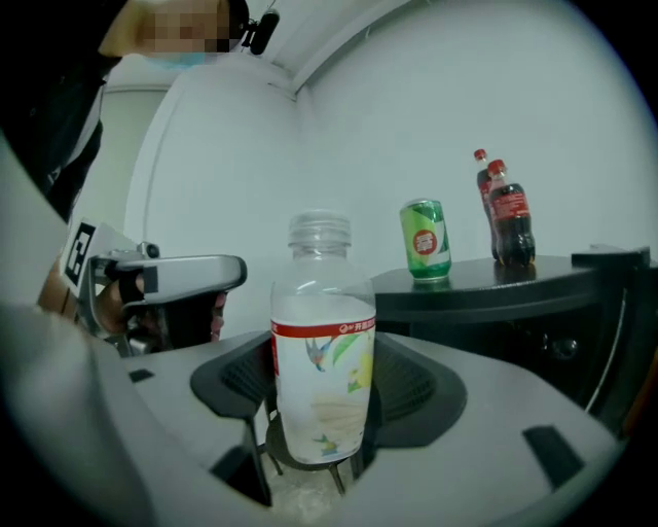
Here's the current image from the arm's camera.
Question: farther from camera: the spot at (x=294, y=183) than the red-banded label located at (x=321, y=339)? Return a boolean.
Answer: True

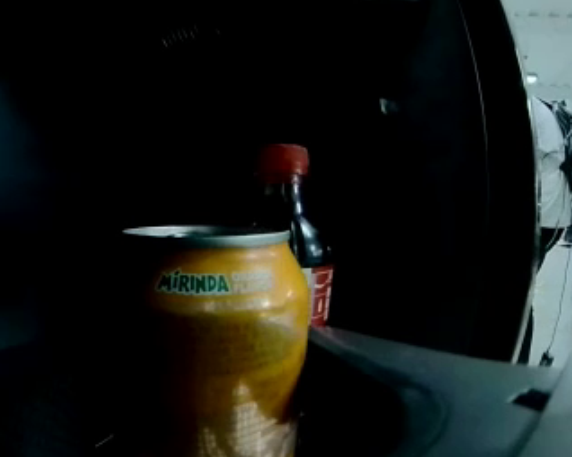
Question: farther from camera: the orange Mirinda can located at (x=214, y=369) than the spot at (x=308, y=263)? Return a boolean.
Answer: False

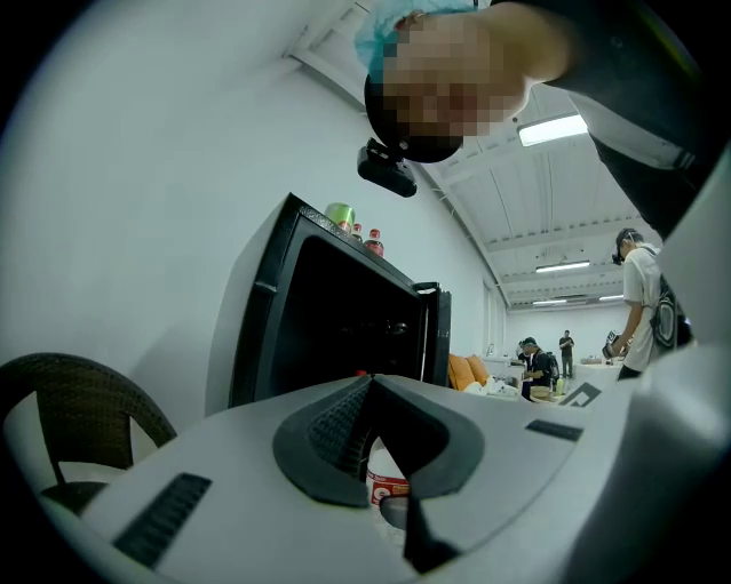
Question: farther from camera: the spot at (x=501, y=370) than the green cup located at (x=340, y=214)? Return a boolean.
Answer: True

